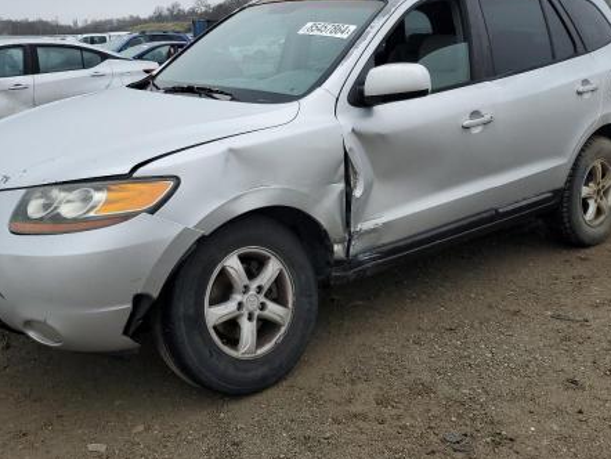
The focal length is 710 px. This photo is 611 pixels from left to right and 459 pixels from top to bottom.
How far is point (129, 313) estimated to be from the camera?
2637 millimetres

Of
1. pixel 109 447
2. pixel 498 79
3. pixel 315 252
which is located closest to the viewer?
pixel 109 447

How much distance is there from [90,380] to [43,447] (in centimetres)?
51

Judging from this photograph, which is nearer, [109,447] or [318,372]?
[109,447]

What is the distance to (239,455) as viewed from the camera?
2.70 m

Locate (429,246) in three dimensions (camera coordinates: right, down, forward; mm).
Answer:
(626, 86, 3620)

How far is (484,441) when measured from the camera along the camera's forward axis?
2.76 metres

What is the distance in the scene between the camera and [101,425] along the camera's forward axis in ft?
9.55

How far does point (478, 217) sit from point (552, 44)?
4.22 feet

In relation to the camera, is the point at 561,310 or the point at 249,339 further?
the point at 561,310

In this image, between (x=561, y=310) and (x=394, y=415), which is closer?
(x=394, y=415)

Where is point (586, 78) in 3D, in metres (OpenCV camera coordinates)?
(1.75, -0.94, 4.41)

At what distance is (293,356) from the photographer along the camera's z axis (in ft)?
10.3

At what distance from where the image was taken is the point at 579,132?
4.41 metres

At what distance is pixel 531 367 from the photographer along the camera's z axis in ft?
10.9

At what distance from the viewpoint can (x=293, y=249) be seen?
3054 mm

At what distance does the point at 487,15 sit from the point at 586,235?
1715 mm

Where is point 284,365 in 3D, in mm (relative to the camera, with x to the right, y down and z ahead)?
(-93, 585, 3095)

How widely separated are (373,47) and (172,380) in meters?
1.81

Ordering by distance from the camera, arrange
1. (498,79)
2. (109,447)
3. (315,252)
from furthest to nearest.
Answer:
(498,79) > (315,252) > (109,447)

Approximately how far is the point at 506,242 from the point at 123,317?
3.23 meters

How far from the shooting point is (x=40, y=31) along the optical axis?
6037 cm

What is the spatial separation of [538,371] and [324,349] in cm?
99
